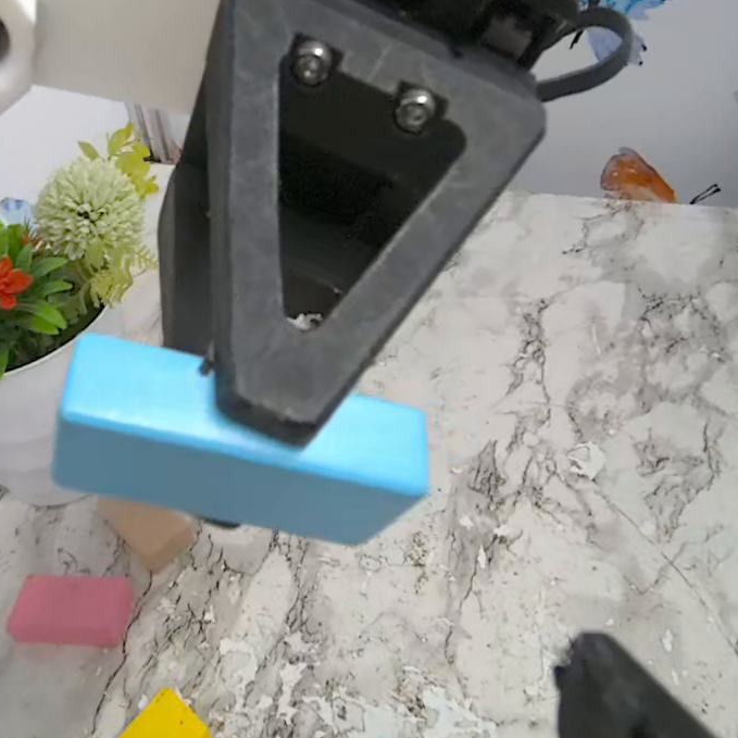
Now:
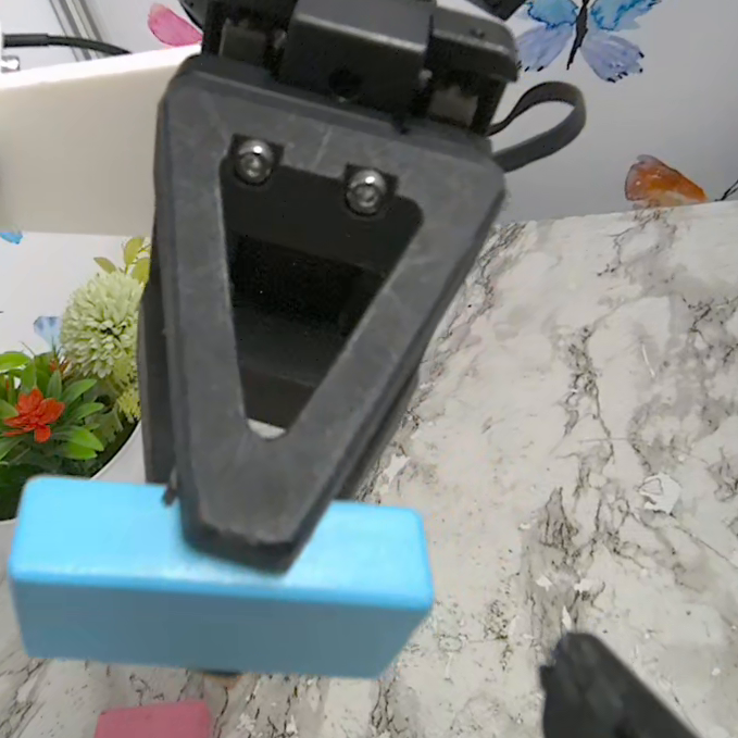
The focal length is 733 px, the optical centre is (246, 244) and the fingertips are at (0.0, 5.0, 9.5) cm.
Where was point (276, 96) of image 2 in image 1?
out of view
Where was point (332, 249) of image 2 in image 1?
[373, 161]
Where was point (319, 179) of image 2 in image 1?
[372, 91]
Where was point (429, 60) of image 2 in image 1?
out of view
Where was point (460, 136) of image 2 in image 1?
[508, 68]
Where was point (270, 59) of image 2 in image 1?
out of view
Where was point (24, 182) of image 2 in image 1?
[70, 43]
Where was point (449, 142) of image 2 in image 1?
[498, 73]
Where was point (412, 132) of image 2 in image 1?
[465, 57]
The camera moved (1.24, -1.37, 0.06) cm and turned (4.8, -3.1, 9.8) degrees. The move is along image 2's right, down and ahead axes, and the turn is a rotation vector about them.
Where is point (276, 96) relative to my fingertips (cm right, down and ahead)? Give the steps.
Same point in image 1: out of view, so can't triangulate
Estimated depth: about 13.4 cm
Right of the camera: about 0.5 cm
Down from the camera: about -2.5 cm
Offset = (right, down, depth) - fingertips = (0.5, -2.5, 13.4) - (0.0, 5.0, 9.5) = (0.5, -7.5, 3.9) cm
Between the fingers? no
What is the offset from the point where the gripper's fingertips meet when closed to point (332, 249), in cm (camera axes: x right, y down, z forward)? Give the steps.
Same point in image 1: (373, 161)
Lens distortion: small, but non-square pixels can throw off triangulation
Estimated depth: about 13.1 cm
Right of the camera = (x - centre x) * depth / focal length = (332 - 246) * 13.1 / 733 = 1.5 cm
Down from the camera = (y - centre y) * depth / focal length = (249 - 244) * 13.1 / 733 = 0.1 cm
Offset = (right, down, depth) - fingertips = (1.5, 0.1, 13.1) - (0.0, 5.0, 9.5) = (1.5, -4.9, 3.6) cm
Between the fingers? no
